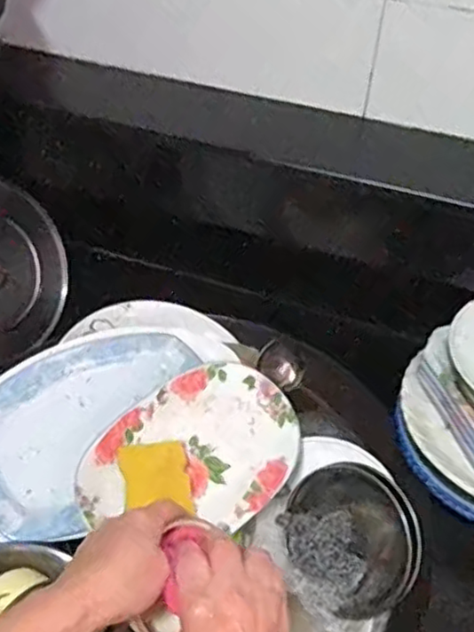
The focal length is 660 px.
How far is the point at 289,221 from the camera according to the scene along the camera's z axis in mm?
799

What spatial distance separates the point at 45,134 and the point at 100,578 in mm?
518

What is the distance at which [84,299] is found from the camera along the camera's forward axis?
0.867 m

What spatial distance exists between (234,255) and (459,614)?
474mm

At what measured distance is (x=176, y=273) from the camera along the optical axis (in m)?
0.849

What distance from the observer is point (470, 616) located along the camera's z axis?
23.95 inches

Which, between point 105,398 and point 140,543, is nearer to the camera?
point 140,543

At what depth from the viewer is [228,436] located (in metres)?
0.700

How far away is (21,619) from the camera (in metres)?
0.402

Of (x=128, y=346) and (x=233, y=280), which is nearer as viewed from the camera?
(x=128, y=346)

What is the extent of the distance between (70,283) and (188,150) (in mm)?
233

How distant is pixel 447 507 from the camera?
0.663m

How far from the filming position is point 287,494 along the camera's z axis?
68.5 cm

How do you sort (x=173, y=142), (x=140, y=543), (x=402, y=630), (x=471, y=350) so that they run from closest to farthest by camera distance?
(x=140, y=543), (x=402, y=630), (x=471, y=350), (x=173, y=142)

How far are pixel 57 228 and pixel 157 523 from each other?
0.453m

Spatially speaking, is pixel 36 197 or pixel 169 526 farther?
pixel 36 197

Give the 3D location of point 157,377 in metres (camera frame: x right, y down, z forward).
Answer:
(-0.089, 0.069, 0.732)

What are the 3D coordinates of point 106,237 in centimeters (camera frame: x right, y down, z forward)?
(-16.6, -9.8, 84.0)

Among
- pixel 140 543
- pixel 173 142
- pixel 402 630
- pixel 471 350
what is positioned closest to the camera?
pixel 140 543

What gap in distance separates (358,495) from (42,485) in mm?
330

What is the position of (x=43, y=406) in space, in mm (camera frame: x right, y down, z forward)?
(-207, 97, 695)

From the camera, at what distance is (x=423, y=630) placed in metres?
0.608
